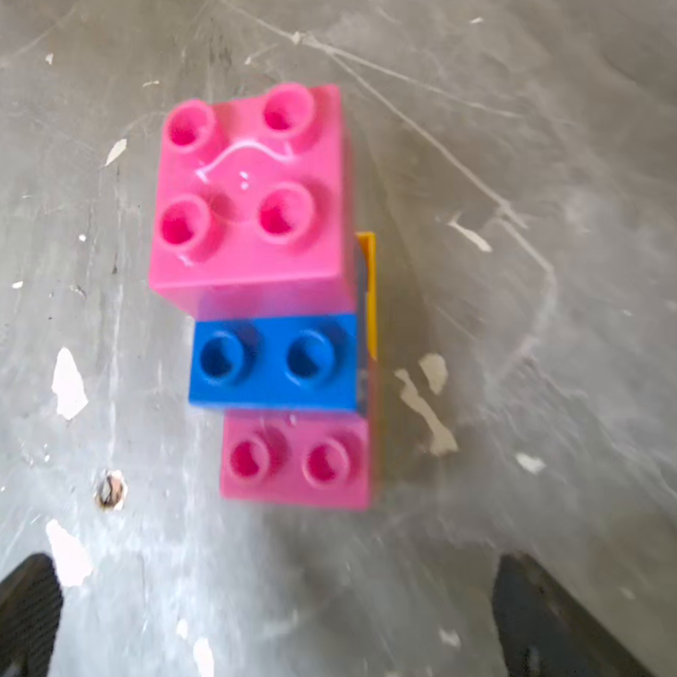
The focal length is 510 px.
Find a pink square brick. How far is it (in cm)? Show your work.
Location: (253, 245)
Edge pixels: (156, 206), (351, 197)
Apparent size = √((351 − 156)² + (206 − 197)²) = 195 px
True size ≈ 3.0 cm
Depth = focal length × true size / apparent size = 510 × 3.0 / 195 = 7.8 cm
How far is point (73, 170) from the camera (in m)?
0.193
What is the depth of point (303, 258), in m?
0.076
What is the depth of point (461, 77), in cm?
16.2
